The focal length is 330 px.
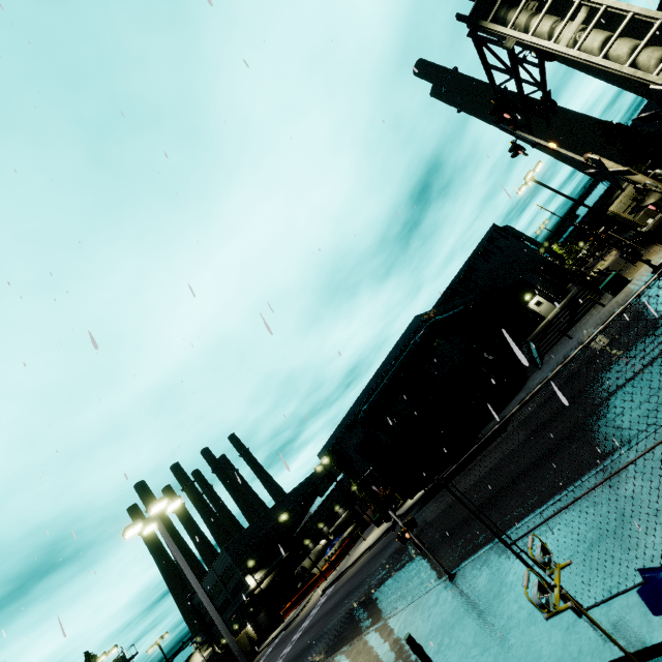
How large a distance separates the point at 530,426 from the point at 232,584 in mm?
64015

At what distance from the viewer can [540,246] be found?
196 ft

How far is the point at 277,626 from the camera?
5291 cm

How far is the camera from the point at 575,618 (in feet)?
19.2

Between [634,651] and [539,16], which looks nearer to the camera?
[634,651]

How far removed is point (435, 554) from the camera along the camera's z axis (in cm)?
1557

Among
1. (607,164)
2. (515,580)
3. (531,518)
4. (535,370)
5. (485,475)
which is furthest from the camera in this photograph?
(535,370)

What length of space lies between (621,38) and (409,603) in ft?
57.7

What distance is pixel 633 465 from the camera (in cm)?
764

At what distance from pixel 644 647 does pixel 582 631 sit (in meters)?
1.22

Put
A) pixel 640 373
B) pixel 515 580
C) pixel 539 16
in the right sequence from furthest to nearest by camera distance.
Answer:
pixel 640 373, pixel 515 580, pixel 539 16

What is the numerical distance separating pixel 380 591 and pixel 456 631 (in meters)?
12.5

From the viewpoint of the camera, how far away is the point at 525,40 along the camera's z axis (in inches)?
265

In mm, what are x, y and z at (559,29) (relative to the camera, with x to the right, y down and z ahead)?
(4390, -5804, 6371)

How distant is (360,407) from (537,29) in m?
33.7

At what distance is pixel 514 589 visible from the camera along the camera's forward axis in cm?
796

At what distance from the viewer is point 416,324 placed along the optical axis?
1222 inches

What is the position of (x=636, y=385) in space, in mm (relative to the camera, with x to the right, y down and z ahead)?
(10338, 1837, 11195)

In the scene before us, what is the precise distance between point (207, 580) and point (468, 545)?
7106 centimetres

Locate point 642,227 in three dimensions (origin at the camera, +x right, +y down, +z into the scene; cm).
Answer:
(2269, -756, 2408)

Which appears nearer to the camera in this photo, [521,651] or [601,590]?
[601,590]

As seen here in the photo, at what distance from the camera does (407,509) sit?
3086cm
